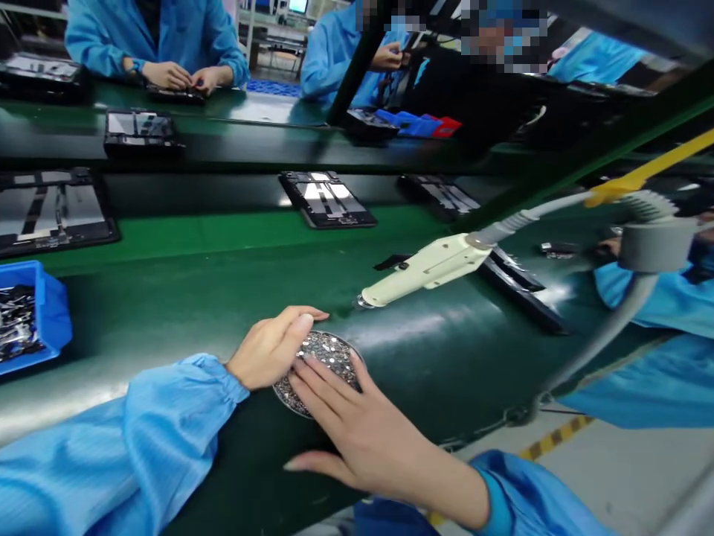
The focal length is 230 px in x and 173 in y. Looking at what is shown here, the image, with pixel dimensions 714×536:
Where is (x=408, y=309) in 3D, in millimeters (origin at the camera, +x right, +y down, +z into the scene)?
(75, 87, 427)

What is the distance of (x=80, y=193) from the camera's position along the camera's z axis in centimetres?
26.5

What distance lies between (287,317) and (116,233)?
1.043 feet

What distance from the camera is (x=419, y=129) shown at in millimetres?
1024

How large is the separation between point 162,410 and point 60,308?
19.3cm

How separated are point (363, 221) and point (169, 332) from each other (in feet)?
1.465

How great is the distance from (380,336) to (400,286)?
0.127 m

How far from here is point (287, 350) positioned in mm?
213

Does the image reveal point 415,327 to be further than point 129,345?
Yes

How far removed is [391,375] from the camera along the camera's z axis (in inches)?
12.97

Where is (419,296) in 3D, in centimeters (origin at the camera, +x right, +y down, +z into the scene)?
(9.7, 6.3, 46.2)

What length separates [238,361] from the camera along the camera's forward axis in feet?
0.679

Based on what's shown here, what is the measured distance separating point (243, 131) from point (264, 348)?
0.853 metres

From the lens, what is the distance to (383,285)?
0.981 ft

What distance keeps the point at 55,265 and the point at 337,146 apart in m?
0.937

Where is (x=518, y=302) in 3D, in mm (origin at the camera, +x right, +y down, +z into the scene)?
(270, 82, 552)

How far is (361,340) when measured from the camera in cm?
34.6

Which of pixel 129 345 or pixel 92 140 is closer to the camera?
pixel 129 345

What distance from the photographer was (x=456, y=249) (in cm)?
23.2

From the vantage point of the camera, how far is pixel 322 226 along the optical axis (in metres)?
0.467
